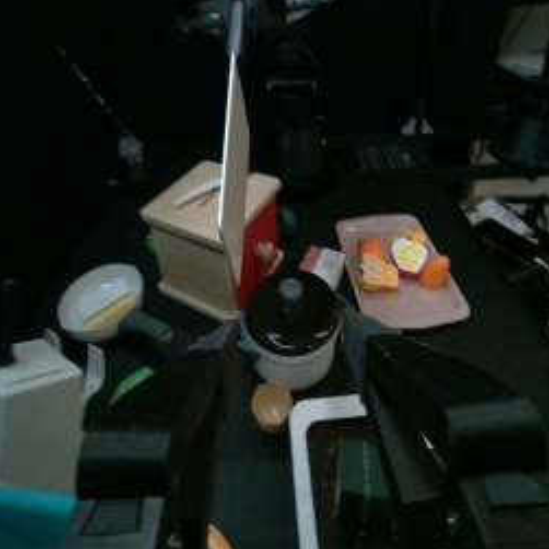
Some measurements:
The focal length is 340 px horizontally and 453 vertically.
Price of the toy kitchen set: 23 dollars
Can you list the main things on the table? Wooden box, lidded pot, small pan, pink tray with toy food, white-rimmed tray
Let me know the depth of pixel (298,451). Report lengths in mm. Roughly 338 mm.
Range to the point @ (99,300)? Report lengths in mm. Around 502 mm.
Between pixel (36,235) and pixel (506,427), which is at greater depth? Looks like pixel (36,235).
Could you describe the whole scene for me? A dark tabletop holds what look like play kitchen items, including a white pot with a dark lid, a small pan with a grey handle and a pink tray of toy food. A wooden box with a red side stands behind the pot. Dark gripper fingers reach in from the bottom of the view, and the background is dim.
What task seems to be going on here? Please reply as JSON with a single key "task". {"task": "reaching toward a white pot with a dark lid using a gripper"}
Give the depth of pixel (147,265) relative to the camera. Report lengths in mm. 579 mm or so.
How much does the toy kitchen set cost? The toy kitchen set costs 23 dollars.
